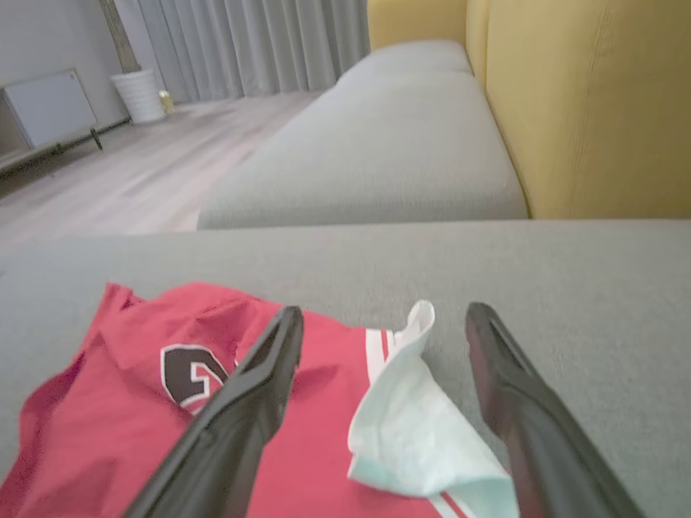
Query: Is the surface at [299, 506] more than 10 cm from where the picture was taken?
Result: yep
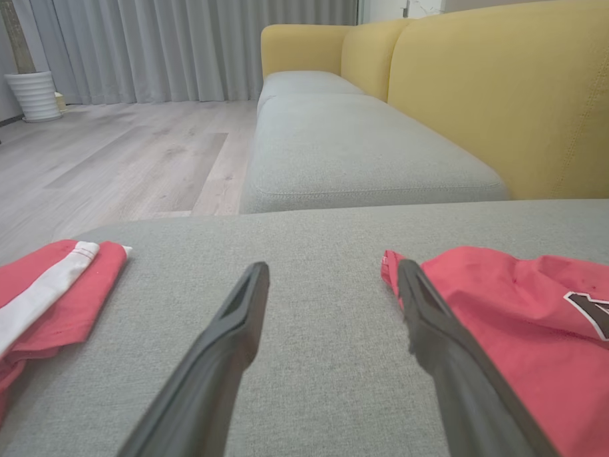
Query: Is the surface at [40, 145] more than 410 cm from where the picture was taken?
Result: nope
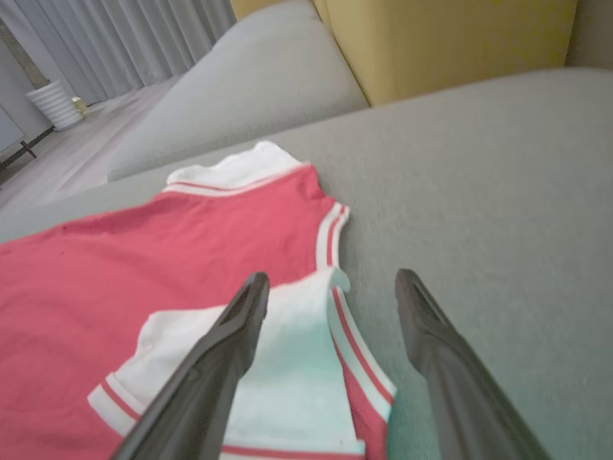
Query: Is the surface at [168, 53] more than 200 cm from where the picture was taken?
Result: yep
